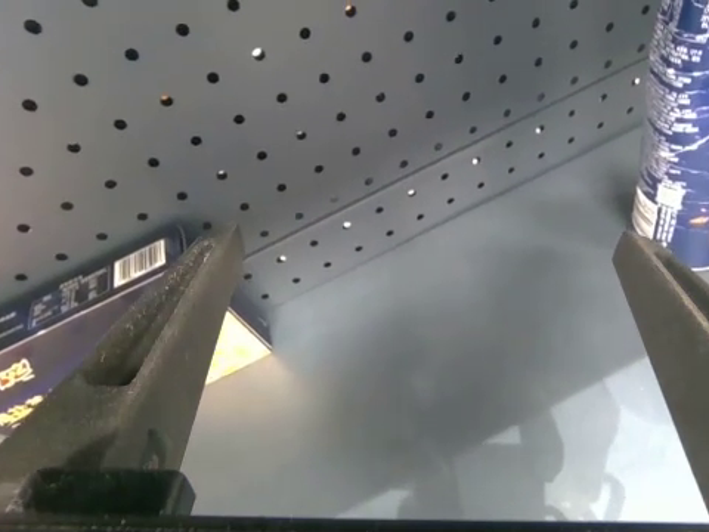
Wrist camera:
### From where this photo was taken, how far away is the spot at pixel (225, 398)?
about 323 millimetres

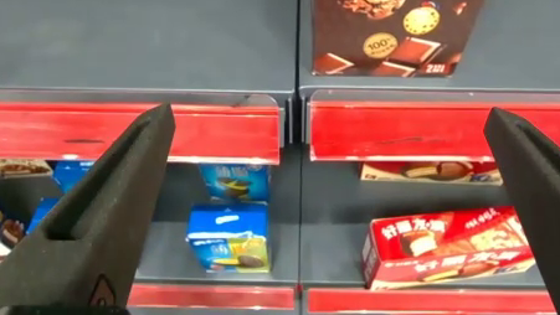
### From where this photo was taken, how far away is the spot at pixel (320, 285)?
about 577 millimetres

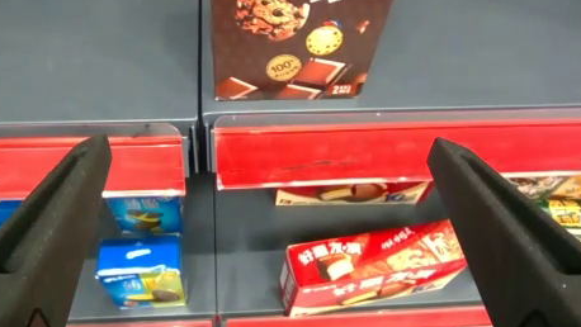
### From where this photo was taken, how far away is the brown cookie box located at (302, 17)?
about 211 millimetres

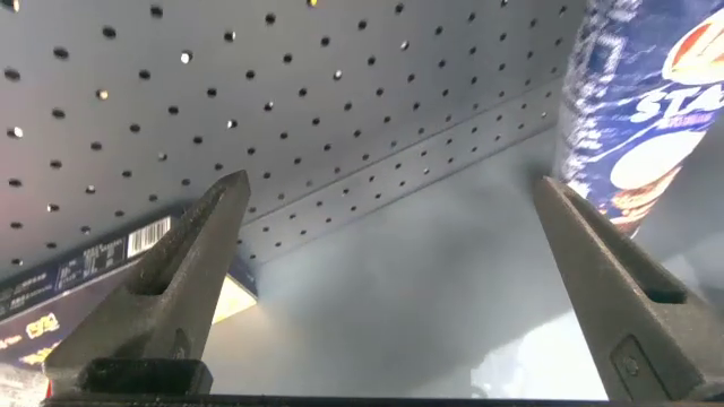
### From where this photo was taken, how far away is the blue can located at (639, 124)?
about 195 millimetres

